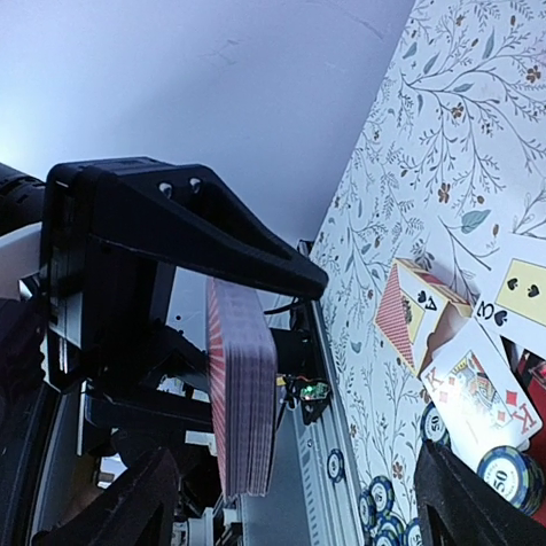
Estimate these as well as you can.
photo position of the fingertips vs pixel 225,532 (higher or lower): higher
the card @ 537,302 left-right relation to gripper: right
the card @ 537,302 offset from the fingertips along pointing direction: 0.10 metres
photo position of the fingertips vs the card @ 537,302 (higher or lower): lower
